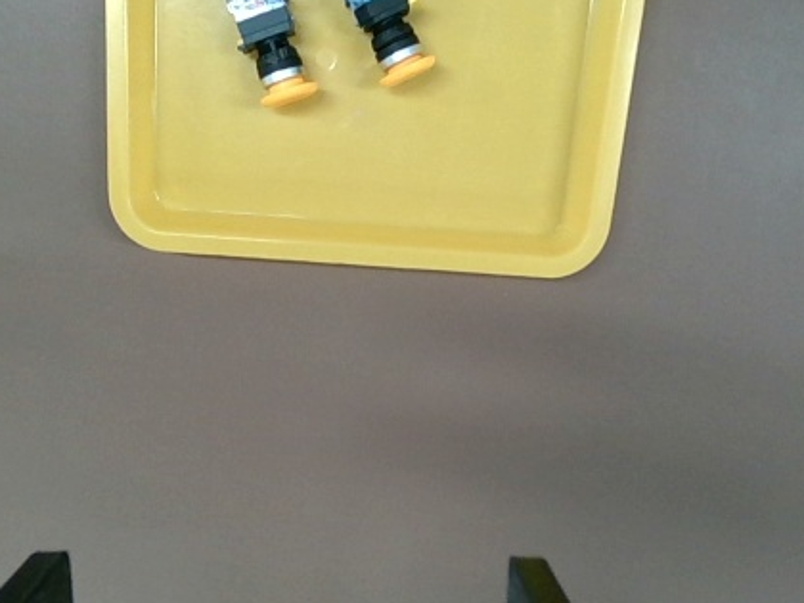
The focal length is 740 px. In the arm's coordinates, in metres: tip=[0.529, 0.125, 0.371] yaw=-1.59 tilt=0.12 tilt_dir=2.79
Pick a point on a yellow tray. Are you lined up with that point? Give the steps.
Yellow tray: at (475, 167)
Going straight down, the gripper lands at: (345, 268)
Error right in the image ≈ 0.091 m
Error up in the image ≈ 0.070 m
Image right, in the arm's axes = (cos(yaw), sin(yaw)) = (cos(-1.59), sin(-1.59)) = (-0.019, -1.000)
Image up, in the arm's axes = (-sin(yaw), cos(yaw)) = (1.000, -0.019)
Move = error right × image right + error up × image up = 0.091 × (-0.019, -1.000) + 0.070 × (1.000, -0.019) = (0.068, -0.092) m
Target = tip + move = (0.529, 0.125) + (0.068, -0.092) = (0.597, 0.033) m
Length of the move = √(0.068² + (-0.092)²) = 0.114 m
Lined up (within 0.02 m)? 0.114 ≥ 0.02, so no
